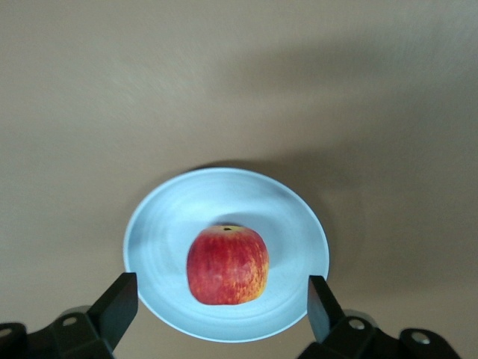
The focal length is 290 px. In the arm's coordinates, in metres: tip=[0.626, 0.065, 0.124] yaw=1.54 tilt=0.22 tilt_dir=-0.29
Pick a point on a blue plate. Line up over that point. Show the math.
Blue plate: pixel (161, 224)
Going straight down, the gripper lands at: (233, 235)
Error right in the picture ~ -0.076 m
Error up in the picture ~ -0.013 m, ignoring height (the point only appears above the landing spot because of the viewpoint)
Picture right, in the arm's axes = (cos(yaw), sin(yaw)) = (cos(1.54), sin(1.54)) = (0.031, 1.000)
Picture up, in the arm's axes = (-sin(yaw), cos(yaw)) = (-1.000, 0.031)
Move = error right * picture right + error up * picture up = -0.076 * (0.031, 1.000) + (-0.013) * (-1.000, 0.031) = (0.011, -0.076) m
Goal = tip + move = (0.626, 0.065) + (0.011, -0.076) = (0.637, -0.011) m
Distance to move = sqrt(0.011**2 + (-0.076)**2) = 0.077 m
Lined up already (within 0.02 m)? 0.077 >= 0.02, so no
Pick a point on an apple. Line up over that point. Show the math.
Apple: pixel (227, 265)
Going straight down, the gripper lands at: (233, 235)
Error right in the picture ~ -0.004 m
Error up in the picture ~ -0.015 m
Picture right, in the arm's axes = (cos(yaw), sin(yaw)) = (cos(1.54), sin(1.54)) = (0.031, 1.000)
Picture up, in the arm's axes = (-sin(yaw), cos(yaw)) = (-1.000, 0.031)
Move = error right * picture right + error up * picture up = -0.004 * (0.031, 1.000) + (-0.015) * (-1.000, 0.031) = (0.015, -0.004) m
Goal = tip + move = (0.626, 0.065) + (0.015, -0.004) = (0.641, 0.061) m
Distance to move = sqrt(0.015**2 + (-0.004)**2) = 0.016 m
Lined up already (within 0.02 m)? 0.016 < 0.02, so yes
